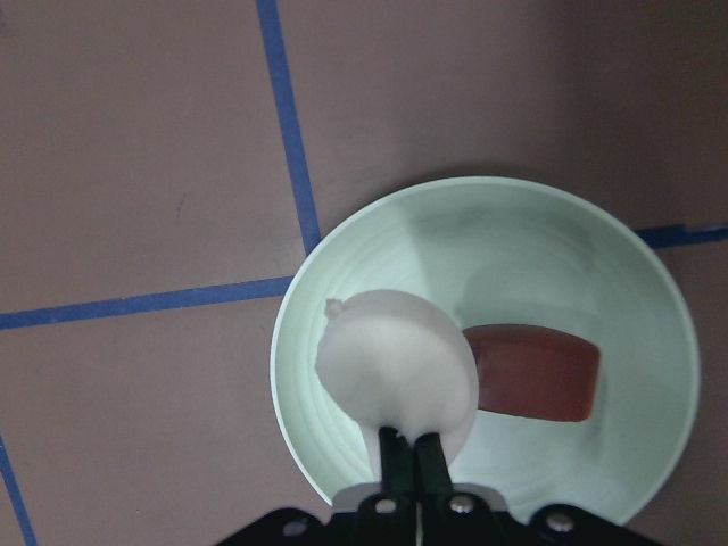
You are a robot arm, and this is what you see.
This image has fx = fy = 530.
Depth of point <565, 140> from the viewer in meters?

The estimated depth of point <565, 140> from the camera is 0.246 m.

Compared to point <449, 336>, how much farther from the lens is point <581, 196> in meters?

The front-to-back separation from point <449, 336> back to point <581, 196> is 0.087 m.

Kindly provide the distance between point <565, 140> and point <546, 130>. (in meters)

The distance from point <565, 140> to point <546, 130> is 0.010 m.

closer one? point <546, 130> / point <23, 398>

Of the two, point <546, 130> and point <23, 398>, the one nearest the camera is point <546, 130>.

Depth to point <668, 160>, please. (in meters)

As far as I can tell, point <668, 160> is 0.240 m from the camera.

Could you estimate how far point <487, 474> is from the camera in meters?

Relative to the camera, point <487, 474> sits at a depth of 0.291 m.

